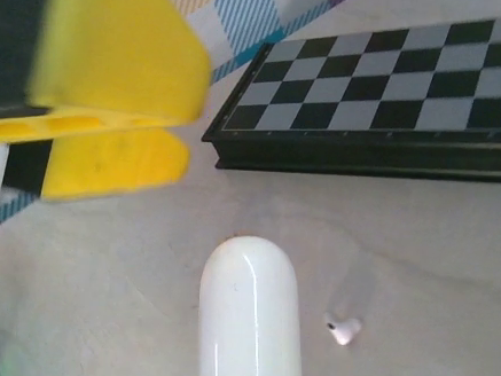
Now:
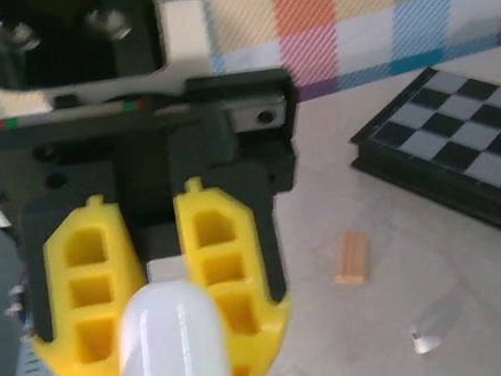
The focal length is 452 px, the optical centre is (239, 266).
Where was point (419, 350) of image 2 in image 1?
[340, 341]
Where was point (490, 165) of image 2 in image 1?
[351, 112]
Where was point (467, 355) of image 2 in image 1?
[396, 328]
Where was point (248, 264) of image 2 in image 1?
out of view
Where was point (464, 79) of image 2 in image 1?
[302, 42]
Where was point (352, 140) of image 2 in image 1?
[205, 138]
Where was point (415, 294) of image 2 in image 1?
[319, 278]
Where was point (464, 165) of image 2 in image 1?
[326, 121]
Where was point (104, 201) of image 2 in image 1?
out of view
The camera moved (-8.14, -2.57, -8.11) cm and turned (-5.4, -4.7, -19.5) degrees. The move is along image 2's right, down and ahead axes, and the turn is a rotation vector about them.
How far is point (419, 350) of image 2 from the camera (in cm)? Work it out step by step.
Match in image 1: (340, 341)
Lens distortion: small
Corrected for the turn = (340, 341) rotated by (5.4, 4.7, 19.5) degrees = (353, 335)
Shift in x = 353 - 419 = -66 px
Pixels from centre = 353 - 239 = 114 px
Depth = (focal length * move right - pixels from centre * move ahead) / shift = (452 * (-8.14) - 114 * (-8.11)) / (-66) = (-3679.28 - (-924.54)) / (-66) = -2754.74 / (-66) = 41.7 cm
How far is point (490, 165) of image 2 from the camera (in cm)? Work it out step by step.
Match in image 1: (351, 112)
Lens distortion: small
Corrected for the turn = (351, 112) rotated by (5.4, 4.7, 19.5) degrees = (451, 115)
Shift in y = 115 - 165 = -50 px
Pixels from centre = 115 - 266 = -151 px
Depth = (focal length * move down - pixels from centre * move ahead) / shift = (452 * (-2.57) - (-151) * (-8.11)) / (-50) = (-1161.64 - 1224.61) / (-50) = -2386.25 / (-50) = 47.7 cm
